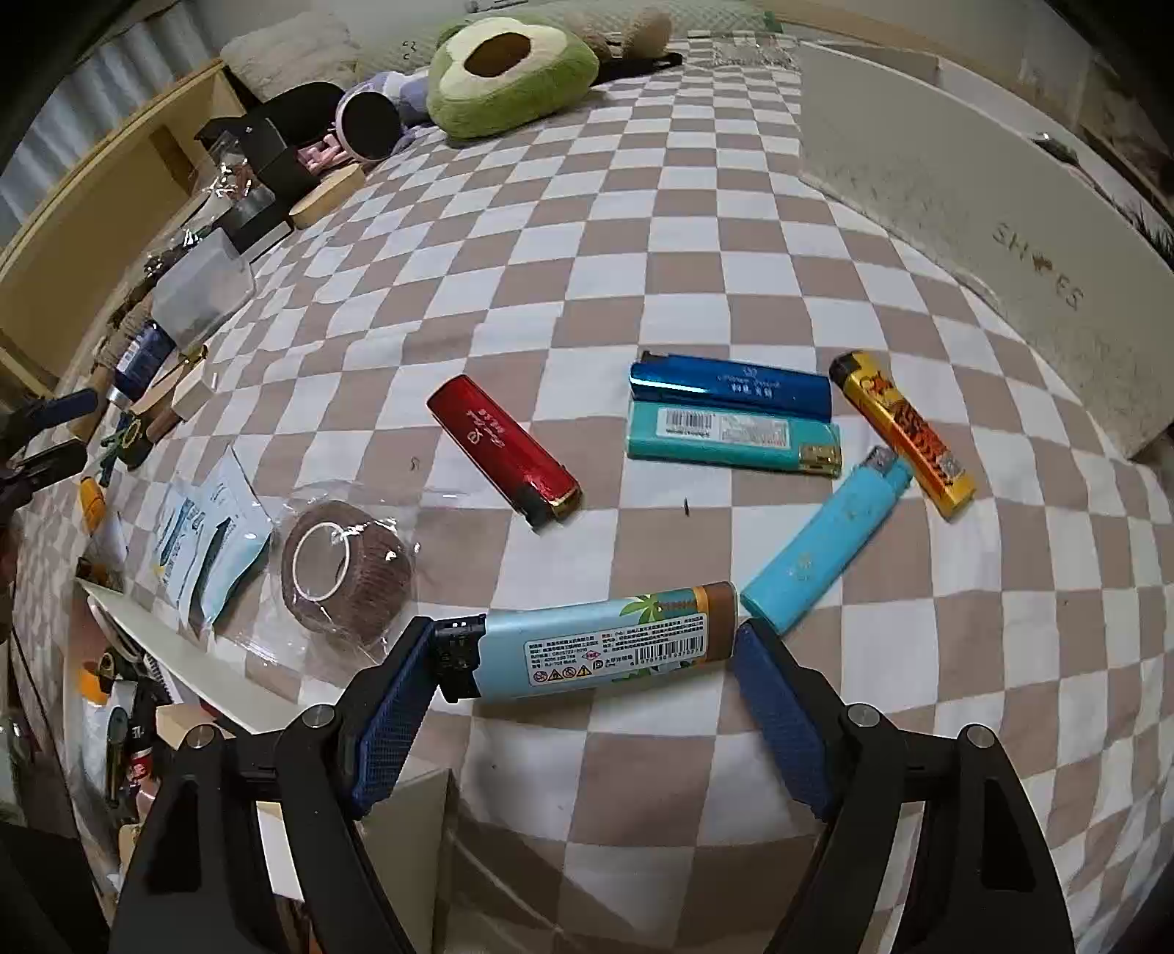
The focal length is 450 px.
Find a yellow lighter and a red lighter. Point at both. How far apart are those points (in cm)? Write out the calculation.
Yellow lighter: at (902, 434), depth ~ 14.2 cm
Red lighter: at (507, 456), depth ~ 16.5 cm
Difference across the image ~ 15.0 cm
Depth difference = 16.5 - 14.2 = 2.3 cm
Straight-line distance = sqrt(difference across the image**2 + depth difference**2) = sqrt(15.0**2 + 2.3**2) = 15.2 cm
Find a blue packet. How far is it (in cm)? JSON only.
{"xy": [213, 543], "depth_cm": 17.1}
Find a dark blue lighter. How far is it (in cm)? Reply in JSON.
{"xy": [729, 386], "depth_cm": 16.3}
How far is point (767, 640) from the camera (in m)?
0.101
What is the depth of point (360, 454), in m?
0.189
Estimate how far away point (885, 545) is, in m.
0.135
